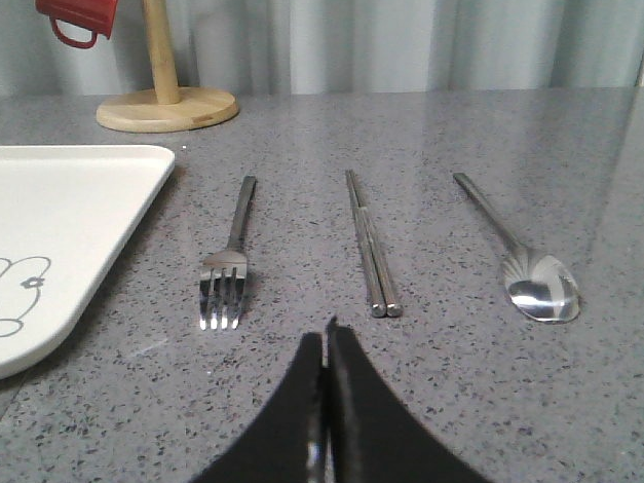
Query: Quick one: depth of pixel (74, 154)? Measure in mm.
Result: The z-distance from the camera to pixel (74, 154) is 429 millimeters.
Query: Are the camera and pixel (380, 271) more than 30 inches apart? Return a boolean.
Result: False
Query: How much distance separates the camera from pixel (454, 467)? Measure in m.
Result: Pixel (454, 467) is at a depth of 0.065 meters.
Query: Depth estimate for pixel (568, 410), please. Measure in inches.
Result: Pixel (568, 410) lies at roughly 7.8 inches from the camera.
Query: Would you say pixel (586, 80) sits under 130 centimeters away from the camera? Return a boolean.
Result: True
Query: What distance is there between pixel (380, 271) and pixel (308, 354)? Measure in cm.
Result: The distance separating pixel (380, 271) and pixel (308, 354) is roughly 18.3 centimeters.
